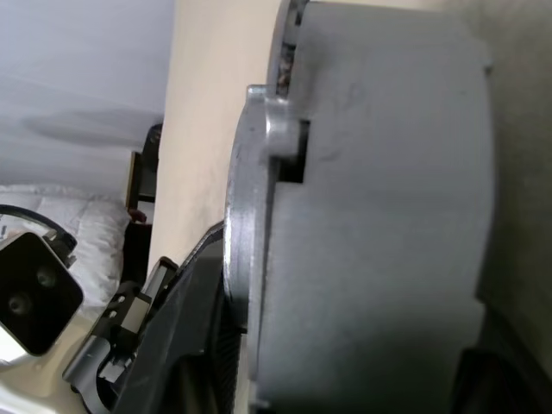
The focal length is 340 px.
Q1. What's the 3D distance the spot at <396, 54> to the grey motor housing at <379, 216>?
A1. ~30 mm

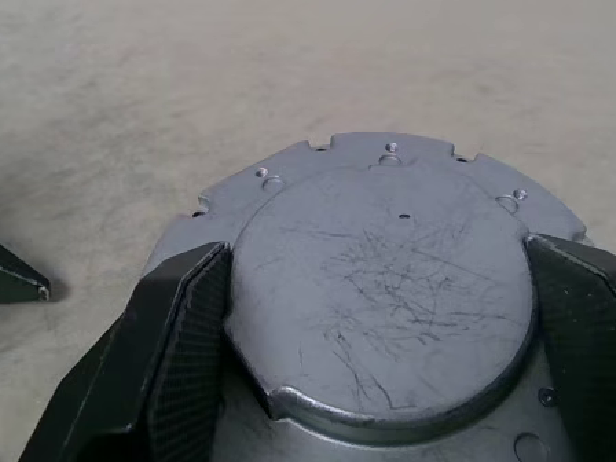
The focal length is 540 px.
Q2. What's the 3D distance the lid at <382, 281> to the spot at <54, 312>?
A2. ~94 mm

